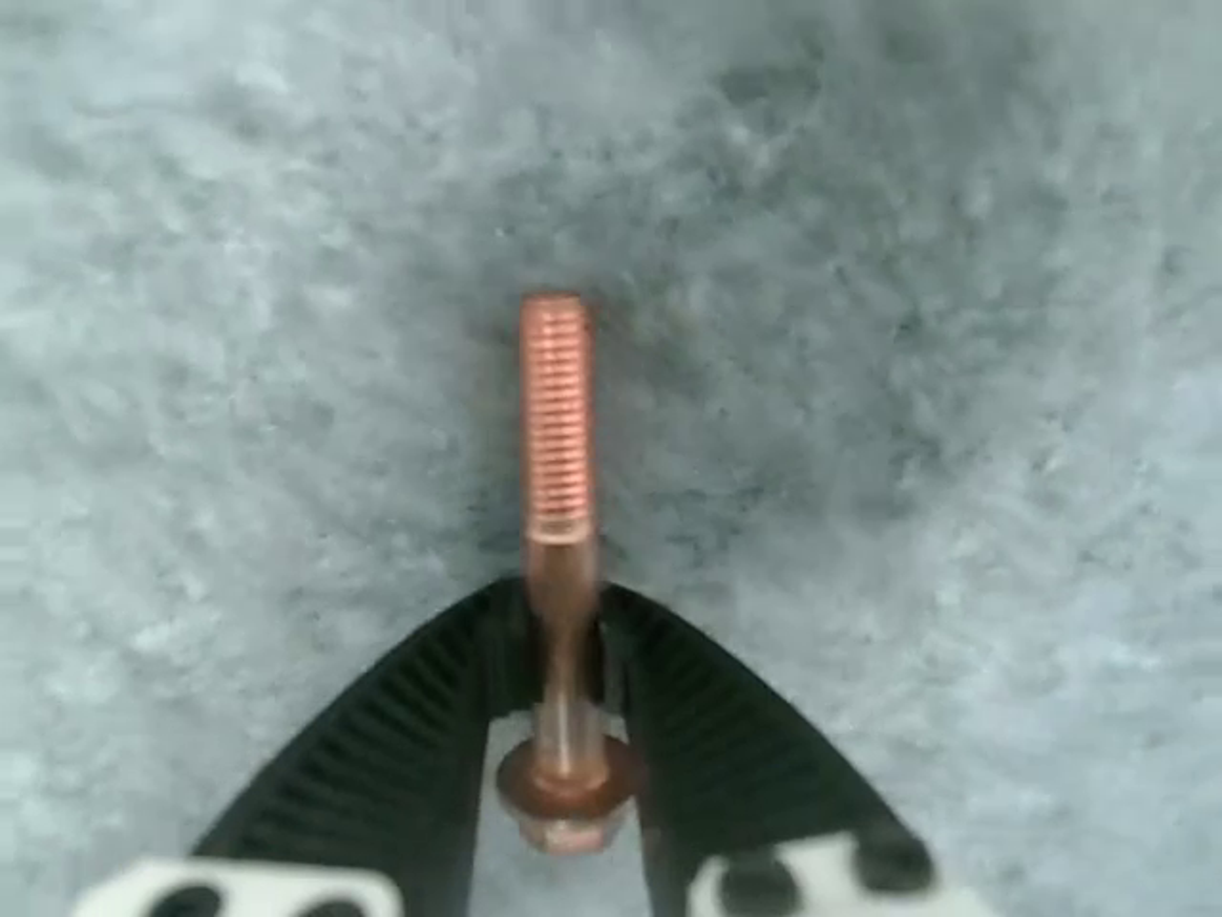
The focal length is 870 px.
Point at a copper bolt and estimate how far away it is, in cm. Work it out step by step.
Position in the image: (558, 442)
Opposite edges: (564, 295), (564, 851)
Span in pixels = 851 − 295 = 556 px
Actual span ≈ 7.4 cm
Distance from the camera = focal length × actual span ÷ span in pixels = 870 × 7.4 ÷ 556 = 11.6 cm
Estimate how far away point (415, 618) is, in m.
0.128
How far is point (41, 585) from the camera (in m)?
0.126
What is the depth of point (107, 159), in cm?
10.1
